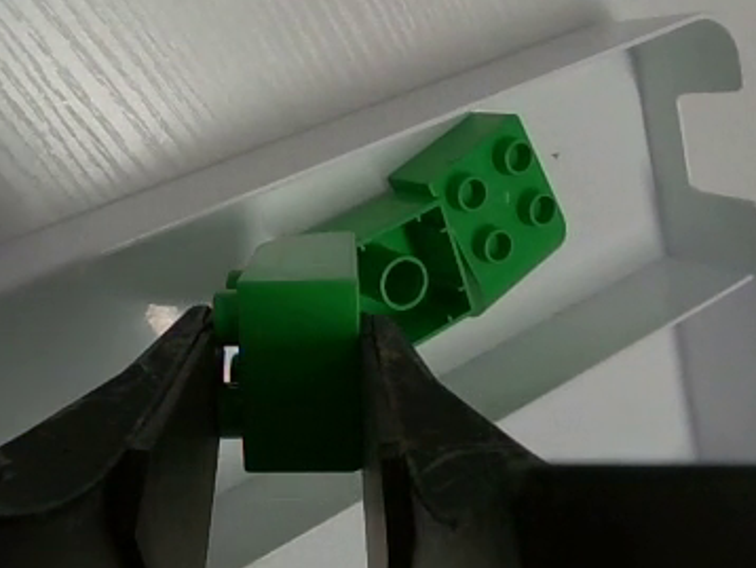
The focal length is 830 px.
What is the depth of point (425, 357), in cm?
23.1
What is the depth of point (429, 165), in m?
0.207
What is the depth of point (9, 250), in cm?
17.5
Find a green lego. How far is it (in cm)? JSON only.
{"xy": [486, 178], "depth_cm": 20.6}
